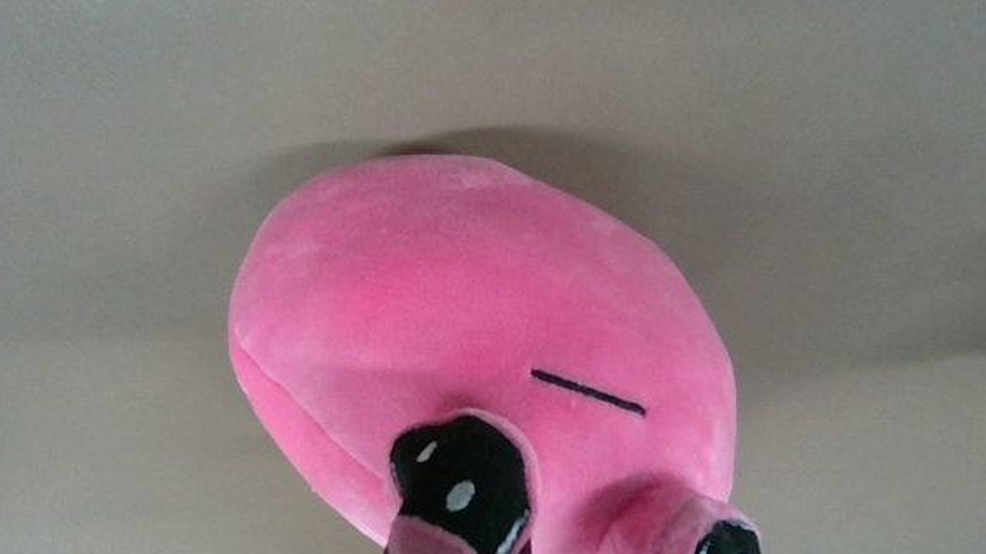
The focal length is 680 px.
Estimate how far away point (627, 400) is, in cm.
17.8
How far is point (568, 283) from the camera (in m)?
0.185
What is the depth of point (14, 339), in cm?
31.6
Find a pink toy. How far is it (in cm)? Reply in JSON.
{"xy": [486, 369], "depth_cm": 17.1}
